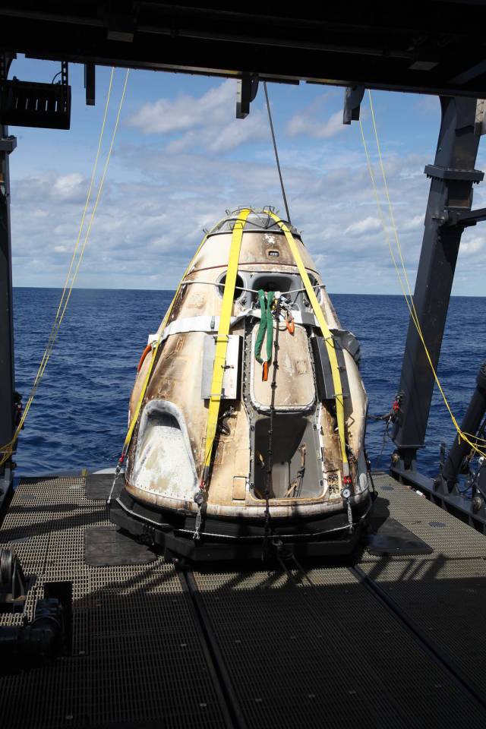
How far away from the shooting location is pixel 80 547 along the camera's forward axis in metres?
9.75

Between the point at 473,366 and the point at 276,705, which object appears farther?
the point at 473,366

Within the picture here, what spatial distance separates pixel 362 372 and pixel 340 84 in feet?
112

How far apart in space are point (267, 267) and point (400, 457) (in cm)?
599

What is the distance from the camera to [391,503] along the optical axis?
1228cm

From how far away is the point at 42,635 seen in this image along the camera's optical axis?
4102mm

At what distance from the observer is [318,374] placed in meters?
9.60

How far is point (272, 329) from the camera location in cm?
942

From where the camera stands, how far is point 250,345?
960cm

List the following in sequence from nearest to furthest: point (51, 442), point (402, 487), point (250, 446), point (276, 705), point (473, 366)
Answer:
point (276, 705) < point (250, 446) < point (402, 487) < point (51, 442) < point (473, 366)

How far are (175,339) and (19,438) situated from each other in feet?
52.2

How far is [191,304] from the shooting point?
10227mm

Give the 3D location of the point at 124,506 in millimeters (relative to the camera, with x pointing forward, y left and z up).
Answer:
(9922, 1735, -2092)

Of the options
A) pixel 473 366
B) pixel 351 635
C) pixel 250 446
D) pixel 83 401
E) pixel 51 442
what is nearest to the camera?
pixel 351 635

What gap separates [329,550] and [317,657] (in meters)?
2.10

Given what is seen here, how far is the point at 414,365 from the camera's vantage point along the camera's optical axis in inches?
533

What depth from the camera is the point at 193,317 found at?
1003 centimetres

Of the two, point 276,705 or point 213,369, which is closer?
point 276,705

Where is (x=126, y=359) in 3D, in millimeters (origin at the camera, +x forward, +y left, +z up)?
(42188, 7284, 308)

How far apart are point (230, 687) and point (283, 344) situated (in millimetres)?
4620

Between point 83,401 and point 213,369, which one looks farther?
point 83,401

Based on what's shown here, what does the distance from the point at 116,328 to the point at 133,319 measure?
11.9m

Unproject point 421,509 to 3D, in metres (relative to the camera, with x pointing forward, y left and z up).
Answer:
(12.02, -3.18, -2.59)
